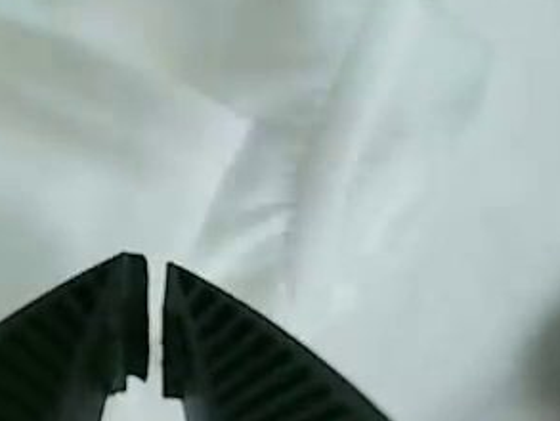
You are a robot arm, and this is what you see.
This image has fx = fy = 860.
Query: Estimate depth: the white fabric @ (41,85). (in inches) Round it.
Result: Roughly 6 in
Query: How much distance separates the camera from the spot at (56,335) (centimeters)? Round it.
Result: Roughly 11 cm
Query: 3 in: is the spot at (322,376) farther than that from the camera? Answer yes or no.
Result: Yes
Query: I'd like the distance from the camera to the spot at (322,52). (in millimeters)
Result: Roughly 165 mm
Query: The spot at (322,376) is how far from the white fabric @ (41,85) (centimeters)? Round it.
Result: Roughly 8 cm
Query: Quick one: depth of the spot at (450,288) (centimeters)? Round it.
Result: Roughly 19 cm
